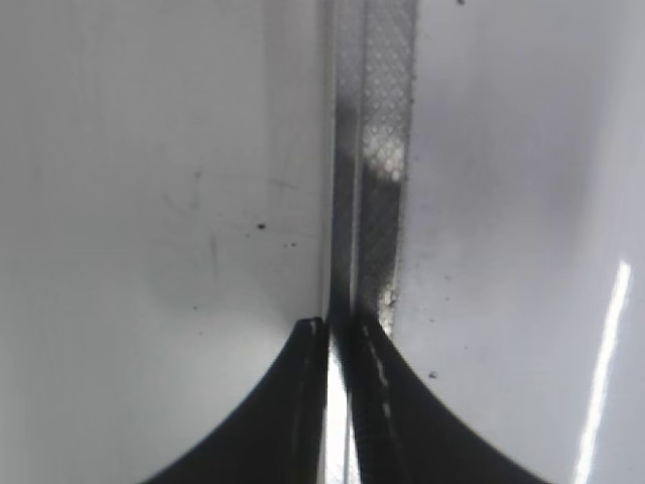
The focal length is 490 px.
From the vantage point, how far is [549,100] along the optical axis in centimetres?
10.1

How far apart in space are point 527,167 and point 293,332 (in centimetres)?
6.1

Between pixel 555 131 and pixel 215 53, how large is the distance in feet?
0.233

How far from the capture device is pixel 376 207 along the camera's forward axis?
4.07 inches

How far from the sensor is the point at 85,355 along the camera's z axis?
11.3 cm

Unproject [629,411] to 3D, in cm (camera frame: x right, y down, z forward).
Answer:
(8.2, 5.0, 13.4)

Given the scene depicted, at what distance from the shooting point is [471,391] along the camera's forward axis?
124 millimetres

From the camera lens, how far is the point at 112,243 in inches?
4.16

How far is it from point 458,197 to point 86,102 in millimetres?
76

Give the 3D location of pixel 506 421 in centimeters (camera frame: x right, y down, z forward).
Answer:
(4.8, 5.1, 13.1)

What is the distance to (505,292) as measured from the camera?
0.371ft

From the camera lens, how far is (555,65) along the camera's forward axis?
0.326 ft

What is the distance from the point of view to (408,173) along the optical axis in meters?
0.101

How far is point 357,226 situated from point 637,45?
68 millimetres

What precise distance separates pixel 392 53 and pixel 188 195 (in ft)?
0.160

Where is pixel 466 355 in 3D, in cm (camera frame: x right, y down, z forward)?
(3.4, 3.1, 11.8)

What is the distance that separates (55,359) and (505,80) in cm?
11.5

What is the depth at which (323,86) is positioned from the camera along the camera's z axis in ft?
0.311
